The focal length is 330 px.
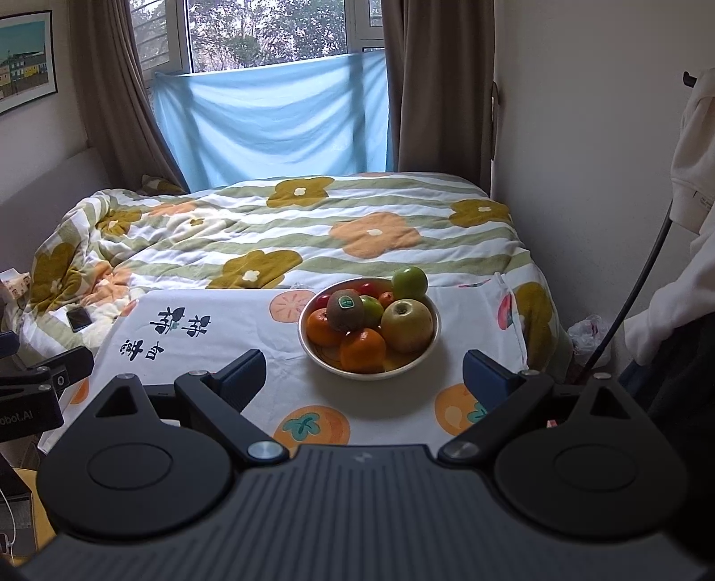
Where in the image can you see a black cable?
[635,290]

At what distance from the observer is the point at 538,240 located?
3.728 ft

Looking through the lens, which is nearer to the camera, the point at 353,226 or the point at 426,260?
the point at 426,260

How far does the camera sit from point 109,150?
55.07 inches

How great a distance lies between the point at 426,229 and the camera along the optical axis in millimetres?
1081

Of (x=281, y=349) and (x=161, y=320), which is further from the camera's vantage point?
(x=161, y=320)

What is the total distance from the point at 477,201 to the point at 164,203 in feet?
4.51

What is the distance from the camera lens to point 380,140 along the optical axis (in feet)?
5.46

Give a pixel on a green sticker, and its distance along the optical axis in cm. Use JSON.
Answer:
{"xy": [346, 301], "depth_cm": 42.1}

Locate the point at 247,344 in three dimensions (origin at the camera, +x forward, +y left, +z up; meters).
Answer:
(0.476, 0.171, -0.104)

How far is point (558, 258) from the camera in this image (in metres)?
1.01

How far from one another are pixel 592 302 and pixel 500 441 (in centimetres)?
100.9

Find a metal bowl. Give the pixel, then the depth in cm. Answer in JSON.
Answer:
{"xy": [426, 349], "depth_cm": 43.3}

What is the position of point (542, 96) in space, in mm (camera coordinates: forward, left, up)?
(930, -643, 638)

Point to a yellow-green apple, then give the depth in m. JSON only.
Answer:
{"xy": [407, 330], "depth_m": 0.419}

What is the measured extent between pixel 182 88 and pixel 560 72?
1754 mm

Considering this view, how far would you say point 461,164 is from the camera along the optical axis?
155.6 centimetres

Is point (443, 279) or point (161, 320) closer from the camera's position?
point (161, 320)

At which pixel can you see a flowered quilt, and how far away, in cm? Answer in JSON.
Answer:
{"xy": [268, 232], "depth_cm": 111.9}

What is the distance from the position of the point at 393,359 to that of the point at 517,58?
4.231ft

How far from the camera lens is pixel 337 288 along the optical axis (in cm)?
52.6

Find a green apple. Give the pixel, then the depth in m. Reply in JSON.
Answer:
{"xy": [410, 283], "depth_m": 0.470}

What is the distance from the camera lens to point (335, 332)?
1.444 ft
